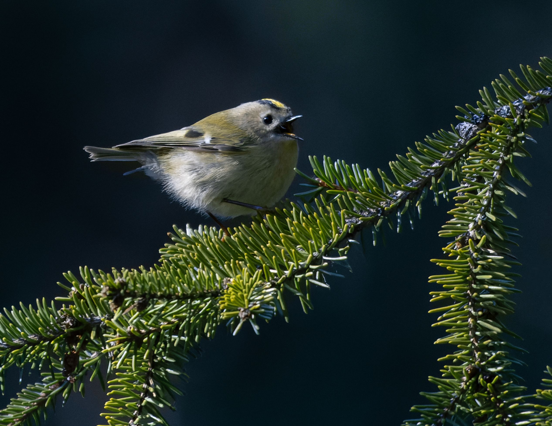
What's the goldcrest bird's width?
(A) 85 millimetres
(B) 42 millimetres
B
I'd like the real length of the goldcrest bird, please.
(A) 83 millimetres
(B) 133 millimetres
A
